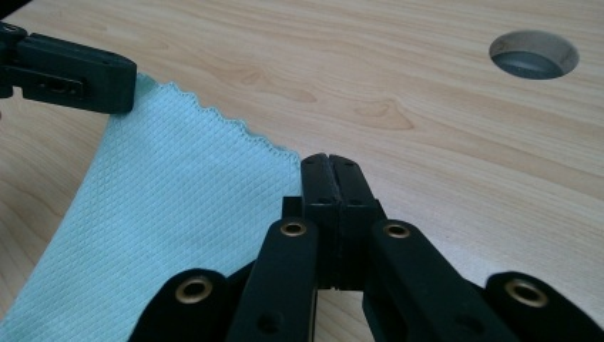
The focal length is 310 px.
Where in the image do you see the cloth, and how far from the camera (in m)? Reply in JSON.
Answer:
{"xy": [163, 214], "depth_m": 0.136}

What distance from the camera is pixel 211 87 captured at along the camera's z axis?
0.241 m

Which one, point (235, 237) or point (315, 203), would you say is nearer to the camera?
point (315, 203)

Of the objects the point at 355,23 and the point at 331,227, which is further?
the point at 355,23

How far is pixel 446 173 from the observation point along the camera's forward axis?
0.167 meters

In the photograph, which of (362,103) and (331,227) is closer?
(331,227)

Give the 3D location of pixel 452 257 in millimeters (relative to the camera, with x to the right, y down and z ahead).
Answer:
(70, 40, 144)

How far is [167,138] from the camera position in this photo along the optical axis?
14.5cm

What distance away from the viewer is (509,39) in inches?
8.61

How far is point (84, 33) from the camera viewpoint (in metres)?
0.327

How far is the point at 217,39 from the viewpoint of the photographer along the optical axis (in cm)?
27.6

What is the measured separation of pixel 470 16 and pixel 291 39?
0.139 m

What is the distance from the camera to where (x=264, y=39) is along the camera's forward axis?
10.37 inches

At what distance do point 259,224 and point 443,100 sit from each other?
14.5cm

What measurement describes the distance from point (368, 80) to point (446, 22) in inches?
3.28

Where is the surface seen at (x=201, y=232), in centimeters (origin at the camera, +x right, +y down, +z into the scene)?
(-4.2, 2.6, 12.9)

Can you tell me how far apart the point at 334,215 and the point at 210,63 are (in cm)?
22.3

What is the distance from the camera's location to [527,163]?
0.532ft
